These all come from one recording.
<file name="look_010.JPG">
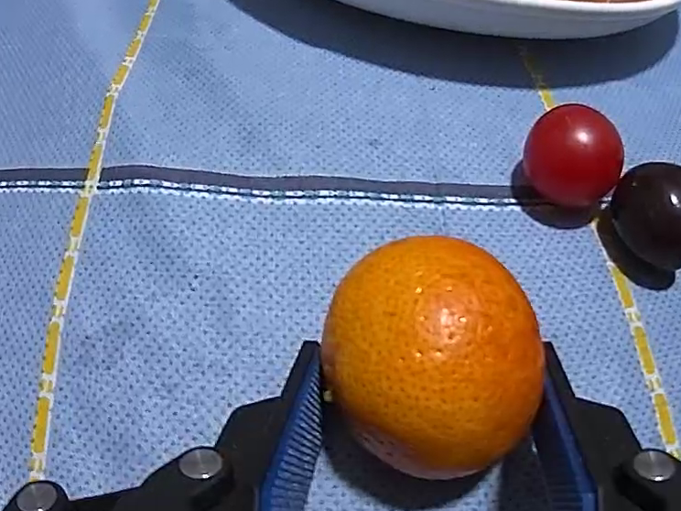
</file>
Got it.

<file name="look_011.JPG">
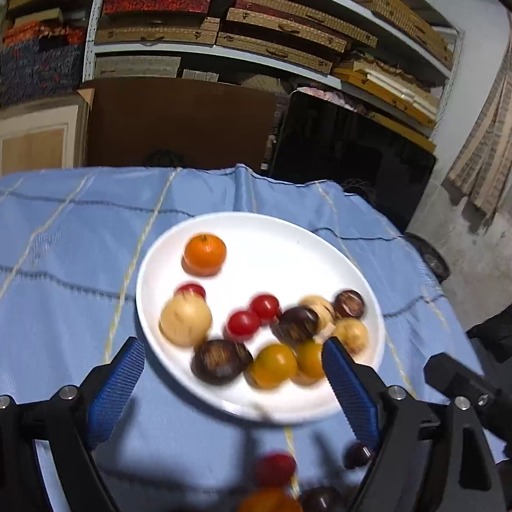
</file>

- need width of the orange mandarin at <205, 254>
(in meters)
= 0.044
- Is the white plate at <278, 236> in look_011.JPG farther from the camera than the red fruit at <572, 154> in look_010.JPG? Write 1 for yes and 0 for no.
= 1
